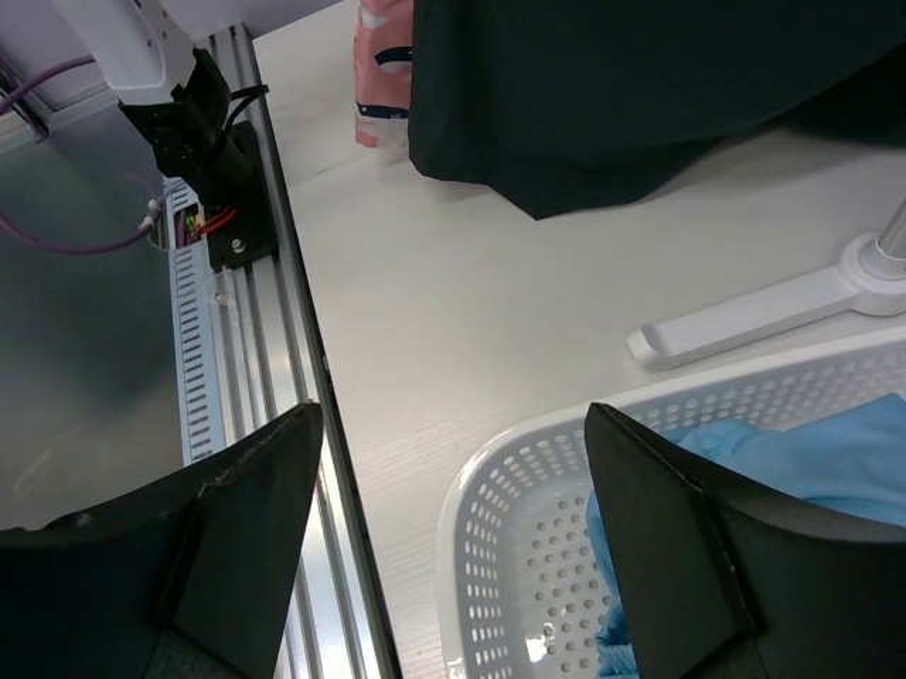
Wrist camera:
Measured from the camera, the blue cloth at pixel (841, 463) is 9.3 inches away.
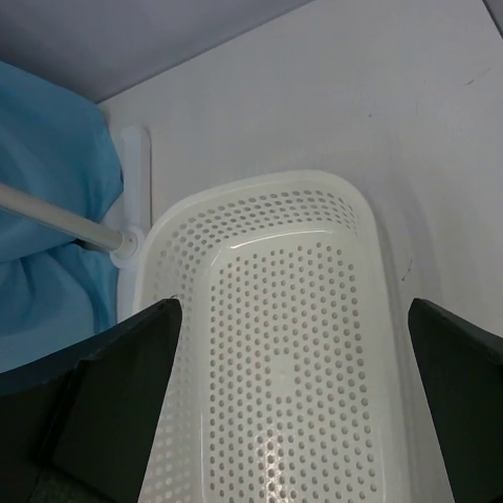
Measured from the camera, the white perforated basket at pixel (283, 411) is 15.8 inches away.
